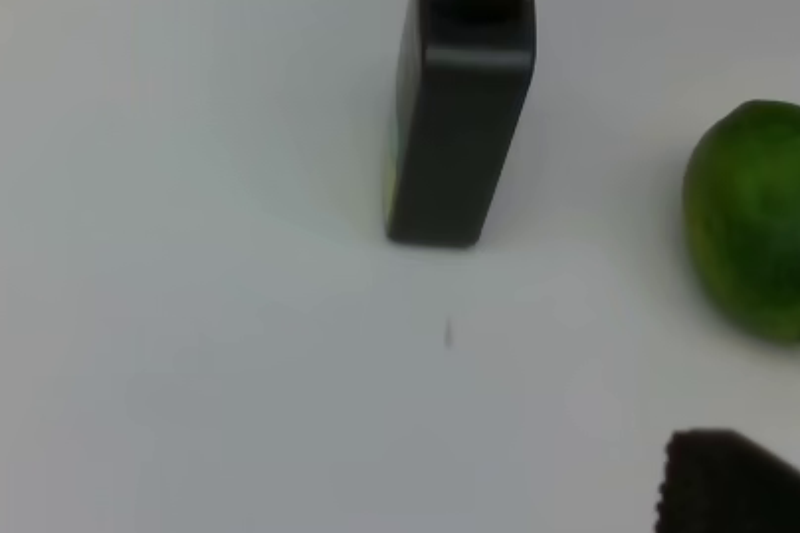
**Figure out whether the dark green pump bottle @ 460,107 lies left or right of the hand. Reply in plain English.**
To reach the dark green pump bottle @ 460,107, the hand has to go right.

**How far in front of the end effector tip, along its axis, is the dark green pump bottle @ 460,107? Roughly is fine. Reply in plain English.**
Depth-wise, along the approach, the dark green pump bottle @ 460,107 lies in front of the fingers by 24 centimeters.

